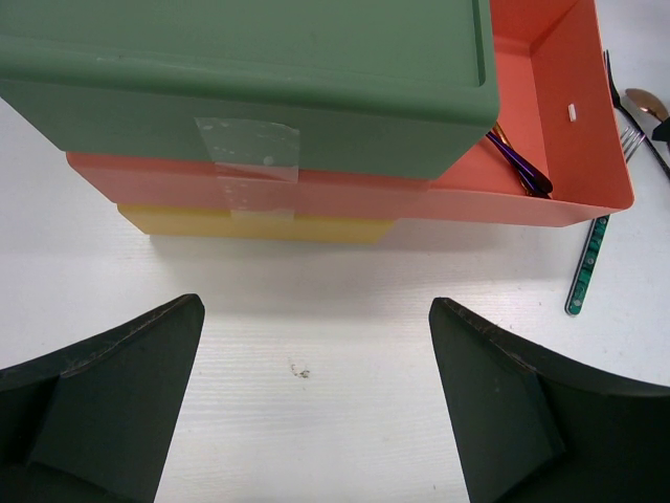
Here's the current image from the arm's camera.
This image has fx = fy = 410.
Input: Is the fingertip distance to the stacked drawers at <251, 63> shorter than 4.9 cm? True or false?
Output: false
